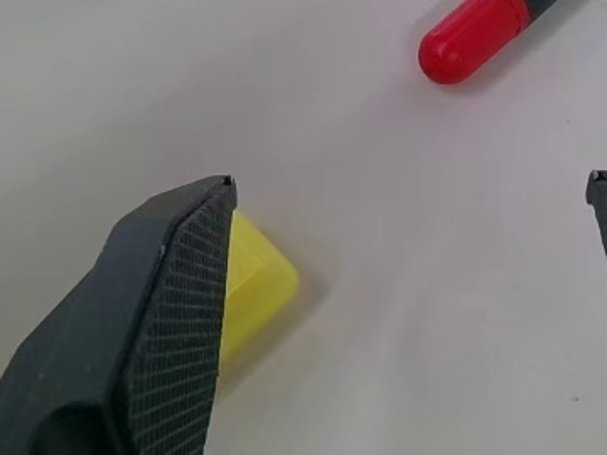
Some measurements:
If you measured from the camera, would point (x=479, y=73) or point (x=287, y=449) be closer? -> Point (x=287, y=449) is nearer the lens.
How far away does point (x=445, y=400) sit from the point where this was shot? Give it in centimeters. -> The depth is 14.4 centimetres.
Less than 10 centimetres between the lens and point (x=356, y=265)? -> no
